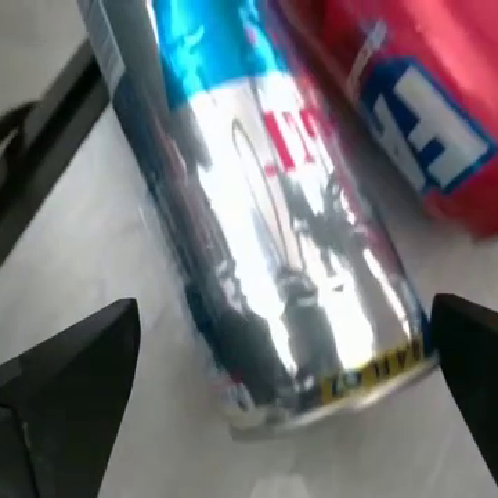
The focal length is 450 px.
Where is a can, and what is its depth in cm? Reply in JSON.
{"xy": [309, 318], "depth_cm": 8.8}
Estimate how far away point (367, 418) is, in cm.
13.4
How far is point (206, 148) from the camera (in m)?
0.094
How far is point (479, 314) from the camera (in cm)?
9.7
